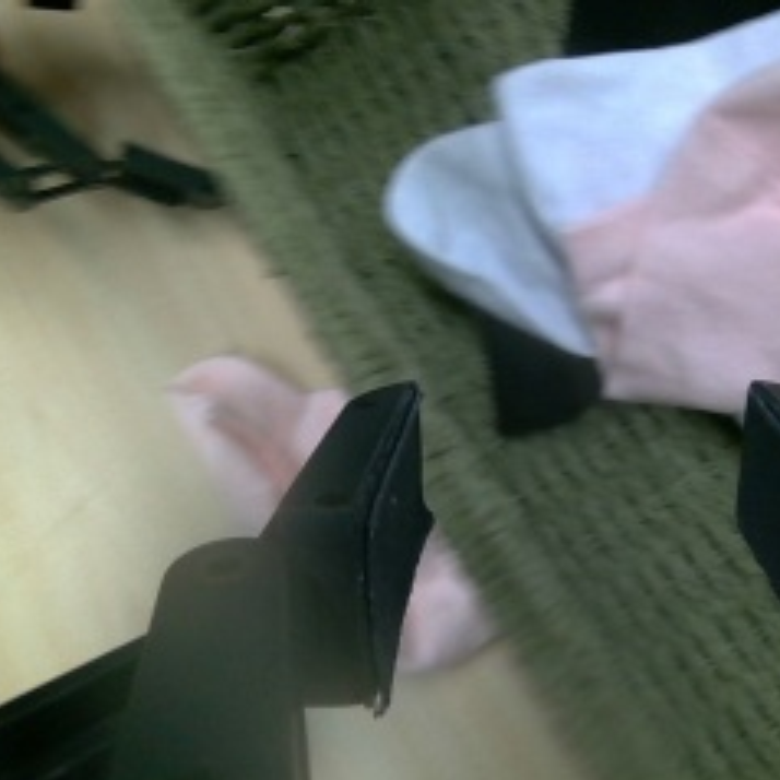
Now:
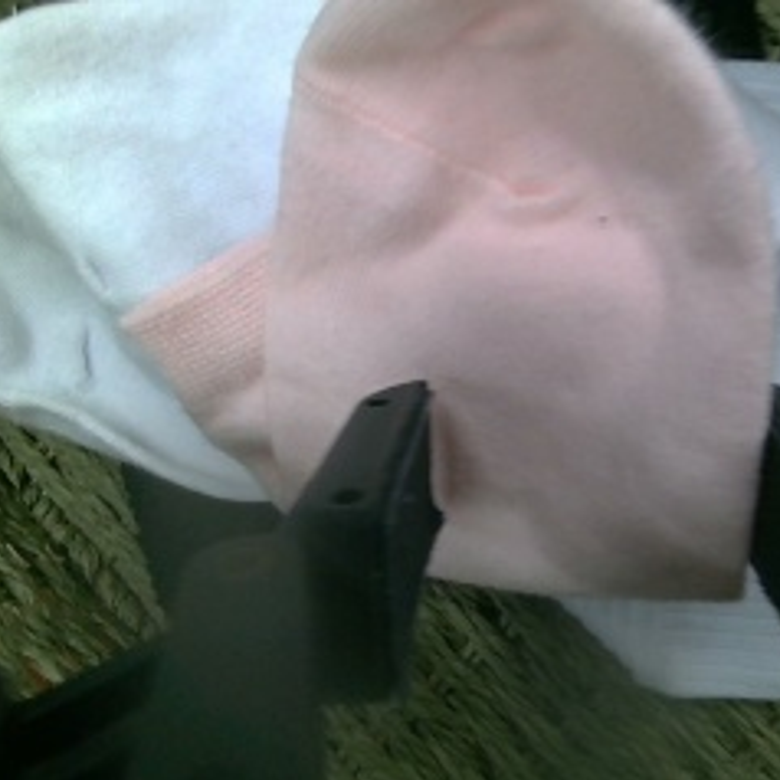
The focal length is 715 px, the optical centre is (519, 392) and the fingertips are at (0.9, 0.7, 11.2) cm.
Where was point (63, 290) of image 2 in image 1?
[478, 217]
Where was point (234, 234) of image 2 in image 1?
[616, 195]
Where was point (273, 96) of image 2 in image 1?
[657, 124]
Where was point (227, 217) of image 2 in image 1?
[613, 185]
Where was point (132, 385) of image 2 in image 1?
[506, 274]
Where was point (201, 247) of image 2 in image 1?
[599, 199]
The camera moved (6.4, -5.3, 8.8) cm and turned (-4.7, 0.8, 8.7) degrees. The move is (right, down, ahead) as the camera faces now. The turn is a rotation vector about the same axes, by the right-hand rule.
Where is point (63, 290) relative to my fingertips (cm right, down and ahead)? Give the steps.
Match in image 1: (478, 217)
Lens distortion: small
With the camera's turn undone = (478, 217) rotated by (4.7, -0.8, -8.7) degrees = (436, 163)
Disparity in x = 436 − 63 = 373 px
Pixels from centre = 436 − 519 = -83 px
Depth = (focal length × move right − pixels from centre × move ahead) / disparity = (715 × 6.4 − (-83) × 8.8) / 373 = (4576 − (-730.4)) / 373 = 5306.4 / 373 = 14.2 cm
Right of the camera = (x − centre x) × depth / focal length = (63 − 519) × 14.2 / 715 = -9.1 cm
Down from the camera = (y − centre y) × depth / focal length = (290 − 392) × 14.2 / 715 = -2.0 cm
Offset = (right, down, depth) − fingertips = (-9.1, -2.0, 14.2) − (0.9, 0.7, 11.2) = (-10.0, -2.7, 3.0) cm
Between the fingers? no
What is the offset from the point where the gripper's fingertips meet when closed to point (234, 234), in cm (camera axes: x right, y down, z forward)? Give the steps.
Match in image 1: (616, 195)
Lens distortion: small
With the camera's turn undone = (616, 195) rotated by (4.7, -0.8, -8.7) degrees = (572, 119)
Disparity in x = 572 − 234 = 338 px
Pixels from centre = 572 − 519 = 53 px
Depth = (focal length × move right − pixels from centre × move ahead) / disparity = (715 × 6.4 − 53 × 8.8) / 338 = (4576 − 466.4) / 338 = 4109.6 / 338 = 12.2 cm
Right of the camera = (x − centre x) × depth / focal length = (234 − 519) × 12.2 / 715 = -4.9 cm
Down from the camera = (y − centre y) × depth / focal length = (234 − 392) × 12.2 / 715 = -2.7 cm
Offset = (right, down, depth) − fingertips = (-4.9, -2.7, 12.2) − (0.9, 0.7, 11.2) = (-5.8, -3.4, 1.0) cm
Between the fingers? no
